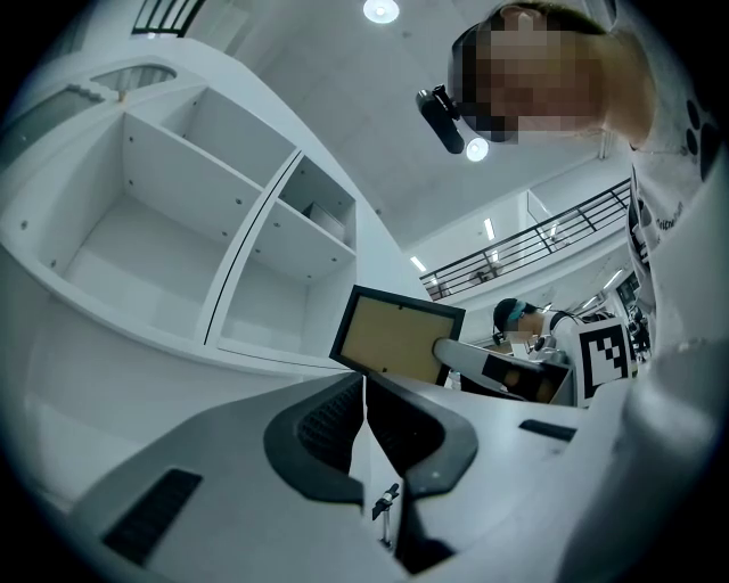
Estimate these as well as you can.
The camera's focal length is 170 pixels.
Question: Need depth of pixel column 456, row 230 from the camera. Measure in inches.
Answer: Approximately 180.3 inches

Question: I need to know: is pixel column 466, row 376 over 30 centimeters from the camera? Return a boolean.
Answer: False

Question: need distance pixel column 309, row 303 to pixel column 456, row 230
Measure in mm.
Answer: Approximately 5254 millimeters

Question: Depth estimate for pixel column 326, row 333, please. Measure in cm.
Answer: Approximately 44.9 centimeters

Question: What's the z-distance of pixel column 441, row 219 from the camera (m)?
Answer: Approximately 4.693 meters

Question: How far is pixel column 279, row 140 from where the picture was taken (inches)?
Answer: Approximately 16.7 inches

